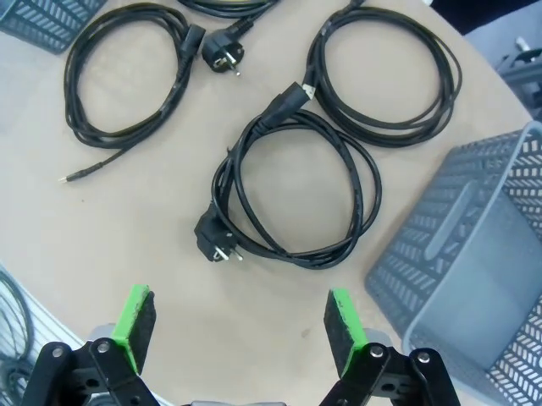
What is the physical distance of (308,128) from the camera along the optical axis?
29.4cm

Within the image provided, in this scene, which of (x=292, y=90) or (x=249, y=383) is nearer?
(x=292, y=90)

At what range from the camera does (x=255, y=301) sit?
313mm

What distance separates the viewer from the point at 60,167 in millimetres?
292

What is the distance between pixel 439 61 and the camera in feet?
0.946

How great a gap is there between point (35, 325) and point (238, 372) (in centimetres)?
46.5

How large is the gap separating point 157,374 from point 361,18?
472 millimetres

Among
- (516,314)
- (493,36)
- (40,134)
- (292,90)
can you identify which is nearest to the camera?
(292,90)

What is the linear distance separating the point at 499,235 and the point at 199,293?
0.368 metres

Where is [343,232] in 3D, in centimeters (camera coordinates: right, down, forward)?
(7.4, 2.3, 30.9)

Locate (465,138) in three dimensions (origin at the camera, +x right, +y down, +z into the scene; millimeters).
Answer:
(227, -84, 303)

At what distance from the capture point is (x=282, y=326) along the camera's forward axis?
31.7 cm

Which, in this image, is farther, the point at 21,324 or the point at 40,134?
the point at 21,324

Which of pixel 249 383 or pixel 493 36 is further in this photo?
pixel 493 36

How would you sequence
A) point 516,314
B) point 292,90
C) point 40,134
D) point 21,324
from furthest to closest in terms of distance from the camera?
point 21,324
point 516,314
point 40,134
point 292,90

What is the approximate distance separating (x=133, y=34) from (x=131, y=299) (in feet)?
0.984

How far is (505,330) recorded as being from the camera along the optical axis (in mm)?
328

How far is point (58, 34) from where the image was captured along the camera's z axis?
245mm

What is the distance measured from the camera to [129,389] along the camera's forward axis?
0.233ft

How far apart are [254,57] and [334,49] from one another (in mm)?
85

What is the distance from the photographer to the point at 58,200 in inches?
11.63

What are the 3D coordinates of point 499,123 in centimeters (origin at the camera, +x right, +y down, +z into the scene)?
(28.9, -11.0, 30.2)

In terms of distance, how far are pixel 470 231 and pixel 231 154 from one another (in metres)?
0.215
